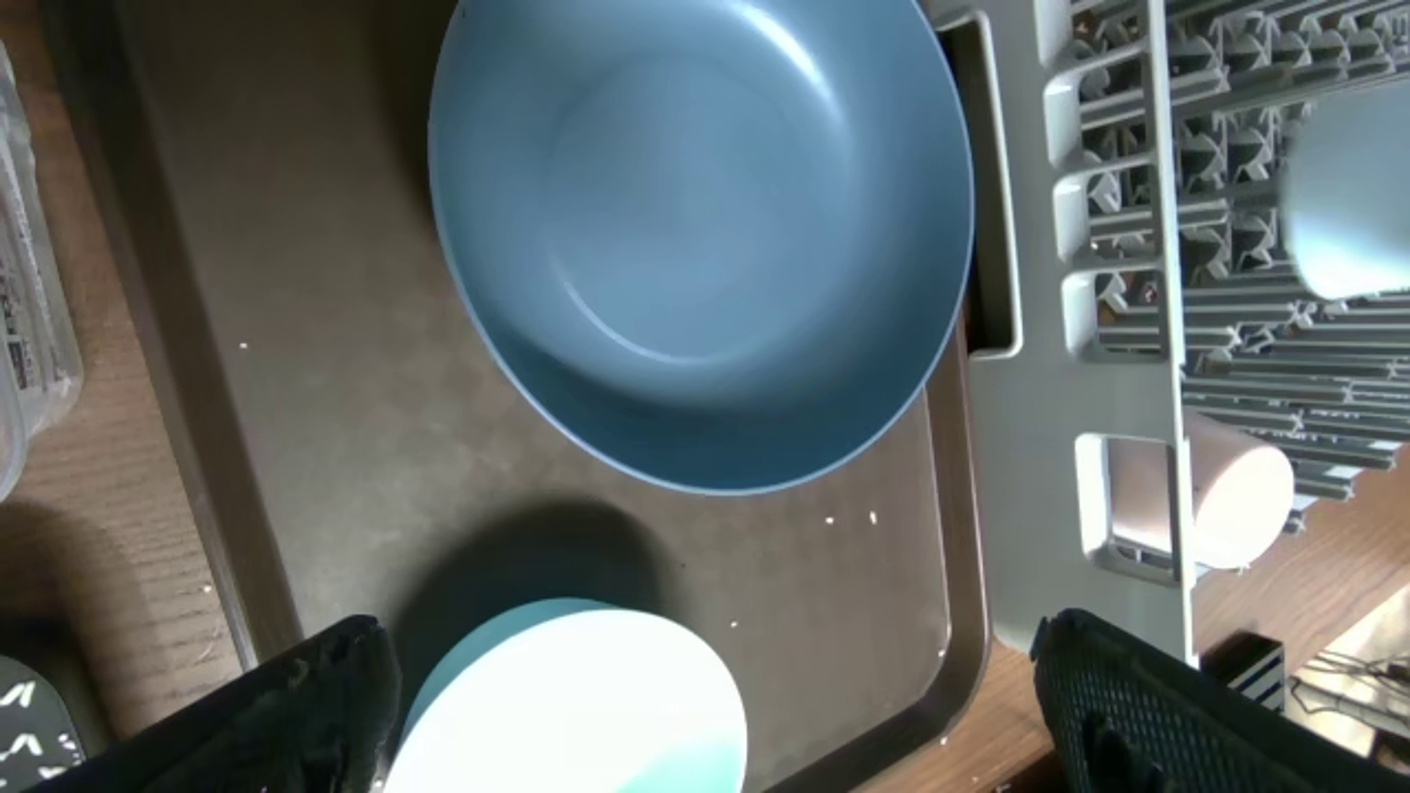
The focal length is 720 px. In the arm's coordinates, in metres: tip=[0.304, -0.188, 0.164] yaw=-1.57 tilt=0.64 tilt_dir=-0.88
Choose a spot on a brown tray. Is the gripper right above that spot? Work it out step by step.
Brown tray: pixel (399, 503)
Spot straight below the gripper: (458, 465)
Error right in the picture ≈ -0.019 m
Error up in the picture ≈ -0.012 m
Picture right, in the arm's axes = (cos(yaw), sin(yaw)) = (cos(-1.57), sin(-1.57)) = (0.001, -1.000)
Picture up, in the arm's axes = (-sin(yaw), cos(yaw)) = (1.000, 0.001)
Move = error right × picture right + error up × picture up = -0.019 × (0.001, -1.000) + (-0.012) × (1.000, 0.001) = (-0.012, 0.019) m
Goal = tip + move = (0.304, -0.188) + (-0.012, 0.019) = (0.292, -0.169) m
Distance to move = √((-0.012)² + 0.019²) = 0.022 m
Lined up (within 0.02 m)? 0.022 ≥ 0.02, so no
